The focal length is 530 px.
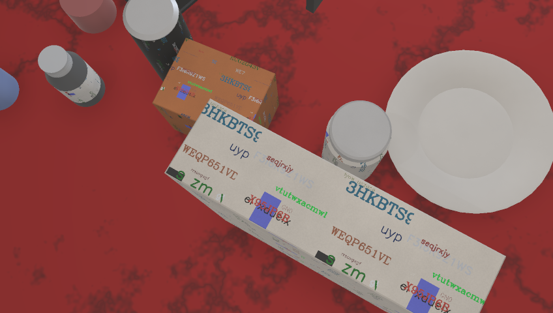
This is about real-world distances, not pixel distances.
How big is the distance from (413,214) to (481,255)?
0.044 m

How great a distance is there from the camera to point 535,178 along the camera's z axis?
0.557 meters

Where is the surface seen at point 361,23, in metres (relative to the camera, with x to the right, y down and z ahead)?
(0.101, -0.157, 0.622)

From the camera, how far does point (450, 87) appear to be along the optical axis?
59.5 cm

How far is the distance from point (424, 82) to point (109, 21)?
0.375 metres

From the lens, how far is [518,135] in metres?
0.579

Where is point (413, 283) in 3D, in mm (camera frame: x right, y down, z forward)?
(76, 71, 294)

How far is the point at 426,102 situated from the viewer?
1.944ft

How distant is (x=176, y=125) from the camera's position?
571mm

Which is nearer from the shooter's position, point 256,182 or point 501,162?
point 256,182

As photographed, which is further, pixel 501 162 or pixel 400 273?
pixel 501 162

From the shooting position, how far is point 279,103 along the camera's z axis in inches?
23.80

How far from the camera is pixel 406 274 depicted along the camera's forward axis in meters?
0.295

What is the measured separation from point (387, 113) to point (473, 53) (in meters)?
0.120

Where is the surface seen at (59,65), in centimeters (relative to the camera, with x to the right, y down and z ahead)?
(-21.9, -9.1, 52.9)

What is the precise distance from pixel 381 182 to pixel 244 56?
0.215 m

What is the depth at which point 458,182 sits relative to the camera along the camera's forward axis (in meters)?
0.569

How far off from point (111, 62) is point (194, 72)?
163 millimetres

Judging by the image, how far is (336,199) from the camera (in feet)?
1.005

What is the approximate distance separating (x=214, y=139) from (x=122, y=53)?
0.360 meters
